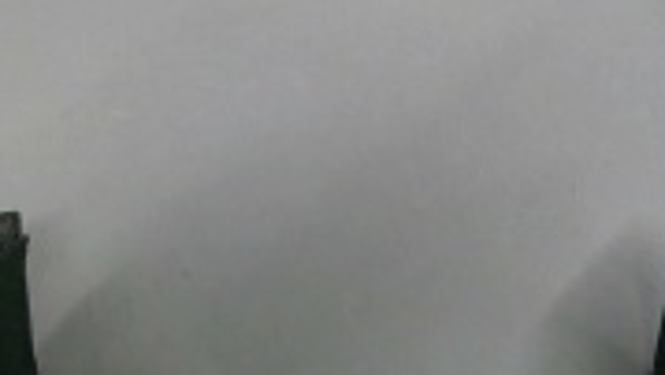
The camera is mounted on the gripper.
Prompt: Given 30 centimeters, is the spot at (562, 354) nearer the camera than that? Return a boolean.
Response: True

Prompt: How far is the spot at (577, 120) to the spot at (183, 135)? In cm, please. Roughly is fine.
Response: 6 centimeters.

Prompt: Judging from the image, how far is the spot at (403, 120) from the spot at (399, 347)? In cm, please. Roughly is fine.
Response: 4 centimeters.

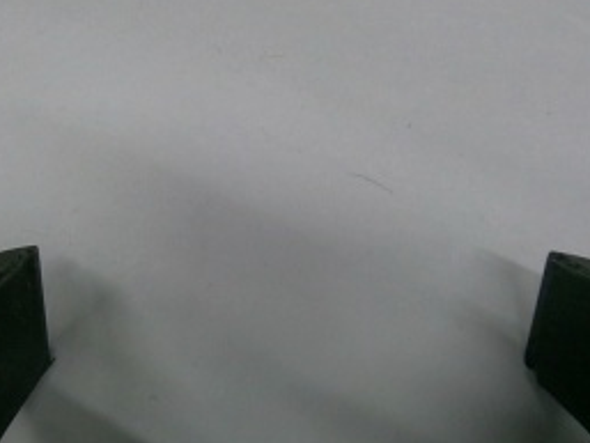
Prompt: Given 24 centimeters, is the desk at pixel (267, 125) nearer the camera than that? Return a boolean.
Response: True

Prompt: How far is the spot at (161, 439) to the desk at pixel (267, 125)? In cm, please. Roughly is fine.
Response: 8 centimeters.

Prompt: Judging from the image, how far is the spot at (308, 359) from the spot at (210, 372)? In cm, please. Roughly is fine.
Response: 2 centimeters.

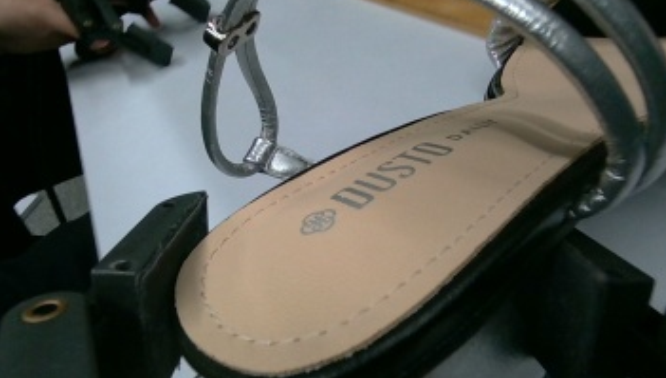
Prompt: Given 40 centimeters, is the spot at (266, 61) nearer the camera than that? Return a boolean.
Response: True

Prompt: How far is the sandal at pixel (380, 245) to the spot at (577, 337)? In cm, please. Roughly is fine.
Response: 4 centimeters.

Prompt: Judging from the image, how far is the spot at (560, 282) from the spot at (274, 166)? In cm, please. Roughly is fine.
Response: 13 centimeters.

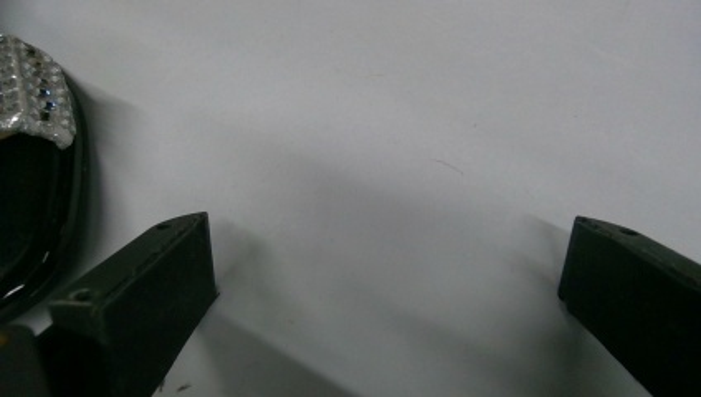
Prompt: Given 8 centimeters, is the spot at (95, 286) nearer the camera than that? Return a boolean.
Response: True

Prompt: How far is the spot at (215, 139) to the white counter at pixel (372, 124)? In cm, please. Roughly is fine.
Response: 5 centimeters.

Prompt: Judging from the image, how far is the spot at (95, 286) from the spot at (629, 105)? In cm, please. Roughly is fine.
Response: 17 centimeters.

